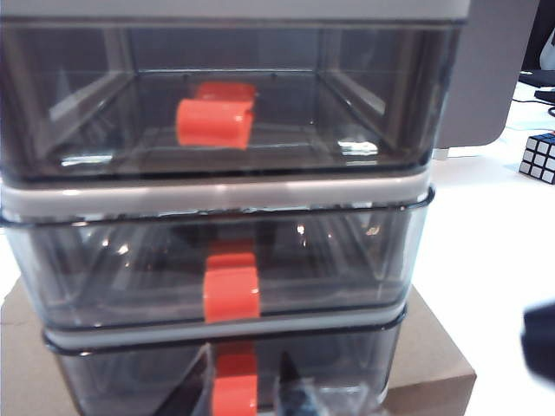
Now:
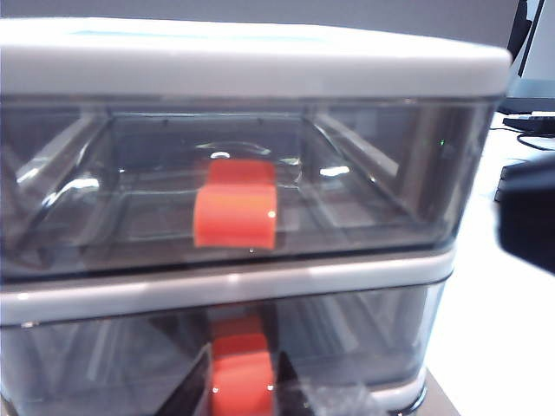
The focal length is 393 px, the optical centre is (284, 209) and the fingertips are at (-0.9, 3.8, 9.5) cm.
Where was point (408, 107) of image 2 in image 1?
[391, 32]
